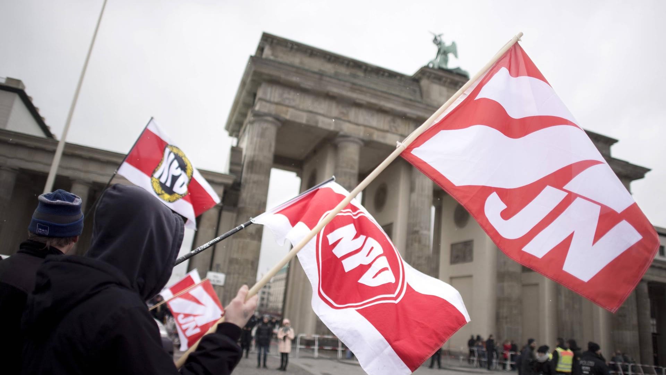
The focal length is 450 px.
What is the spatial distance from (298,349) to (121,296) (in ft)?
65.8

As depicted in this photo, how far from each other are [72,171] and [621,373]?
28985mm

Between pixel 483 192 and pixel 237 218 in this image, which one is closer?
pixel 483 192

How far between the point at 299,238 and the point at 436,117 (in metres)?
1.51

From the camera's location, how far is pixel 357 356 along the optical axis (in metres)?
3.15

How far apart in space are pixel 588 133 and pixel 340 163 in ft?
56.1

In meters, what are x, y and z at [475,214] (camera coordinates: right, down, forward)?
(1.16, 0.22, 3.66)

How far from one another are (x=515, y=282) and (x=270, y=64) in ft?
59.9

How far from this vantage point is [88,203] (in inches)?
916

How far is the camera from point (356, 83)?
80.0 feet

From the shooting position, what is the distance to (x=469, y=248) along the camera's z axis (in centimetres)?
2864

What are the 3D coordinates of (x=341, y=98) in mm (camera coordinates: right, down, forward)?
(476, -4788, 24156)

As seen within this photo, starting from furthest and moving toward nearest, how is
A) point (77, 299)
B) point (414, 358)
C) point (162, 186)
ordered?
point (162, 186) → point (414, 358) → point (77, 299)

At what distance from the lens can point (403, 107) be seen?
985 inches

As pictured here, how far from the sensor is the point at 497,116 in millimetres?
3893

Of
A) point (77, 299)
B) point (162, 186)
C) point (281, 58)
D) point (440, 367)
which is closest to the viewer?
point (77, 299)

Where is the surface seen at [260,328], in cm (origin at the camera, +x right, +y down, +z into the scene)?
(-227, 442, 1406)

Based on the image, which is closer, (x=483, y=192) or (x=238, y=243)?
(x=483, y=192)

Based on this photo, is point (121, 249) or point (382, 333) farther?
point (382, 333)

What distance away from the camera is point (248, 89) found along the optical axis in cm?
2412

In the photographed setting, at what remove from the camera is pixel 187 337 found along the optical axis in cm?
941

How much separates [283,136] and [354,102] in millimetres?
4844

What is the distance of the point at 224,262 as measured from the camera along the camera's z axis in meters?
23.9
